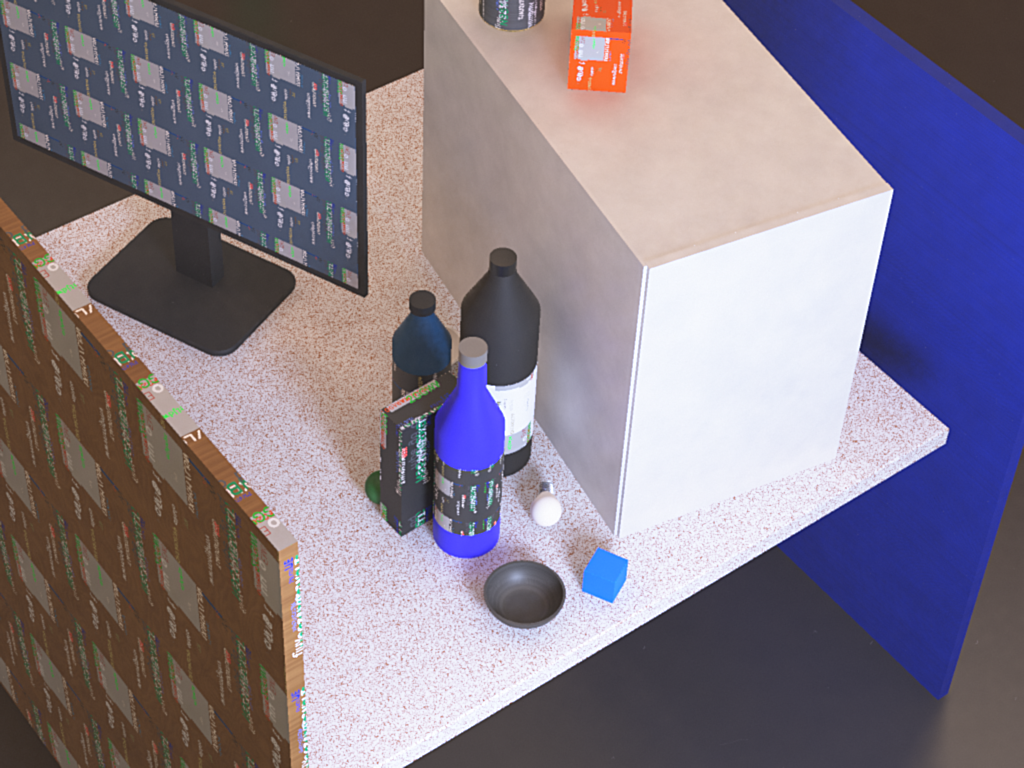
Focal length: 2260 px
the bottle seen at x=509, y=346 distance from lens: 246 cm.
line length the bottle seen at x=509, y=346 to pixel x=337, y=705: 43 cm.
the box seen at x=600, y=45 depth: 240 cm.
